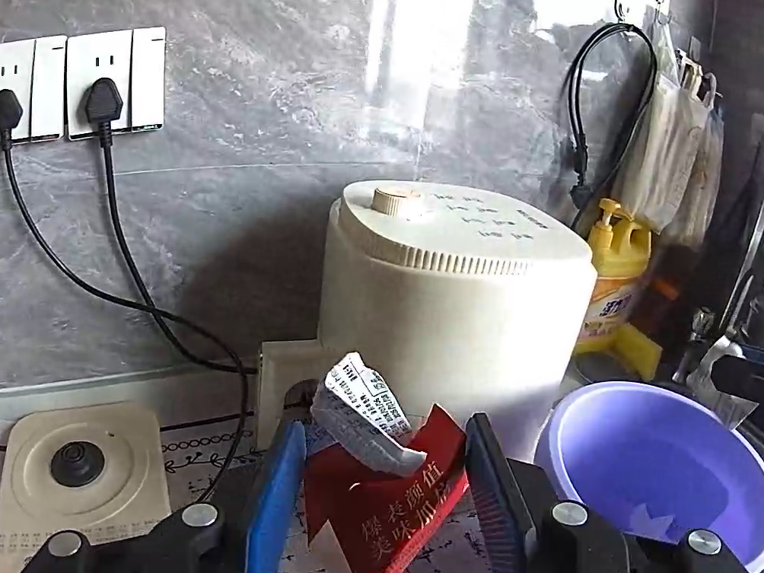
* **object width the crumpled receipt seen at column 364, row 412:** 2 centimeters
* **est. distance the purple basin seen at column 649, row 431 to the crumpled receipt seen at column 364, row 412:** 33 centimeters
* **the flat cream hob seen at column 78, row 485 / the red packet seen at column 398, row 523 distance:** 36 centimeters
